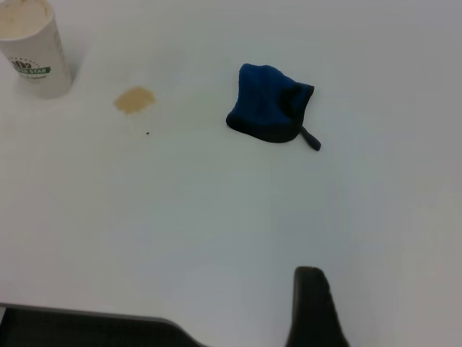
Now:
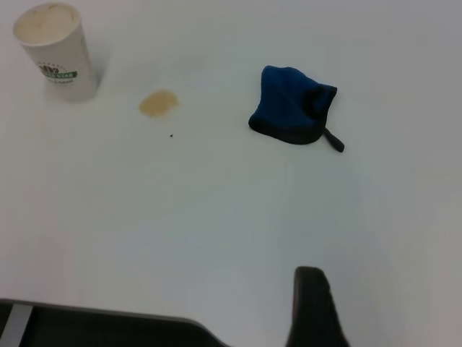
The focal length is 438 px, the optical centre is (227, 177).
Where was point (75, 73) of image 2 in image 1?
[48, 68]
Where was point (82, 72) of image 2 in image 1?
[56, 68]
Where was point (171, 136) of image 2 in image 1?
[147, 133]
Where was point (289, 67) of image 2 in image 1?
[267, 65]
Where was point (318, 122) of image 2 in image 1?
[295, 121]
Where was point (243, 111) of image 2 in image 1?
[221, 109]
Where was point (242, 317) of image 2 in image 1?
[219, 316]
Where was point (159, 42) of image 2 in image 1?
[135, 38]
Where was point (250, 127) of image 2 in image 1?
[228, 125]
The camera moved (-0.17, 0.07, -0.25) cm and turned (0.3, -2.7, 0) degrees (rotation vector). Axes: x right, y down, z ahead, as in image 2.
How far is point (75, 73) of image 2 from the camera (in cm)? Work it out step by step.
In image 1: (48, 68)
Lens distortion: small
Corrected for the turn = (48, 68) rotated by (-0.3, 2.7, 0) degrees = (72, 72)
Disparity in x = 72 − 75 = -3 px, too small to triangulate
Estimated depth ≈ 56.3 cm
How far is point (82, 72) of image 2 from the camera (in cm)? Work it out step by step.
In image 1: (56, 68)
Lens distortion: small
Corrected for the turn = (56, 68) rotated by (-0.3, 2.7, 0) degrees = (80, 72)
Disparity in x = 80 − 82 = -2 px, too small to triangulate
Estimated depth ≈ 57.5 cm
